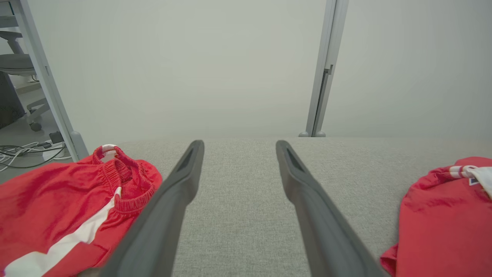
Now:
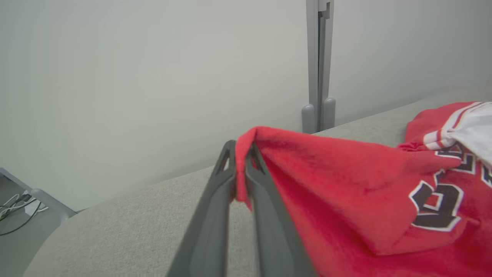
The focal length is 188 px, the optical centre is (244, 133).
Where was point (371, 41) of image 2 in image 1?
[357, 99]
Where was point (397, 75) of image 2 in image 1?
[373, 130]
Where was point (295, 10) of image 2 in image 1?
[310, 64]
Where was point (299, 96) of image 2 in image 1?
[299, 123]
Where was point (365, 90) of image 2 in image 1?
[348, 134]
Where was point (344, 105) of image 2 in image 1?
[330, 141]
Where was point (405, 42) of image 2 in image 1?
[381, 107]
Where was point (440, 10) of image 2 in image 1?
[408, 92]
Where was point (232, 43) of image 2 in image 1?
[264, 72]
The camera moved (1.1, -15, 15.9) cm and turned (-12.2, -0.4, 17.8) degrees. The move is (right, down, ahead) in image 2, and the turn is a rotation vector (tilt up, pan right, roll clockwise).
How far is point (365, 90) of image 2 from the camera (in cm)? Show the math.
Same point in image 1: (348, 134)
Lens distortion: small
With the camera's turn undone = (348, 134) rotated by (12.2, 0.4, -17.8) degrees = (343, 60)
Disparity in y = 60 - 90 = -30 px
Pixels from centre = 60 - 133 = -73 px
Depth = (focal length · move down - pixels from centre · move ahead) / disparity = (188 · (-15) - (-73) · 15.9) / (-30) = (-2820 - (-1160.7)) / (-30) = -1659.3 / (-30) = 55.3 cm
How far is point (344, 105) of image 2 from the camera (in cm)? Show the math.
Same point in image 1: (330, 141)
Lens distortion: small
With the camera's turn undone = (330, 141) rotated by (12.2, 0.4, -17.8) degrees = (326, 73)
Disparity in y = 73 - 105 = -32 px
Pixels from centre = 73 - 133 = -60 px
Depth = (focal length · move down - pixels from centre · move ahead) / disparity = (188 · (-15) - (-60) · 15.9) / (-32) = (-2820 - (-954)) / (-32) = -1866 / (-32) = 58.3 cm
